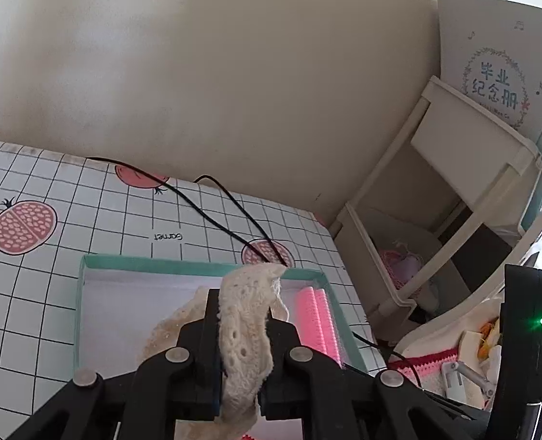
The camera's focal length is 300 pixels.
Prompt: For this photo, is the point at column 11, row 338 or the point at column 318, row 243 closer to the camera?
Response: point at column 11, row 338

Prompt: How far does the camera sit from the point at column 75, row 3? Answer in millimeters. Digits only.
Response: 222

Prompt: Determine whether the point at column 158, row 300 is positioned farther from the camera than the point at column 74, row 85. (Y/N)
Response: N.

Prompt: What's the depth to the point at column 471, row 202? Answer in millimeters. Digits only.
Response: 319

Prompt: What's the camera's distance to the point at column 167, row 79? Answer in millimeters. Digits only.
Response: 332

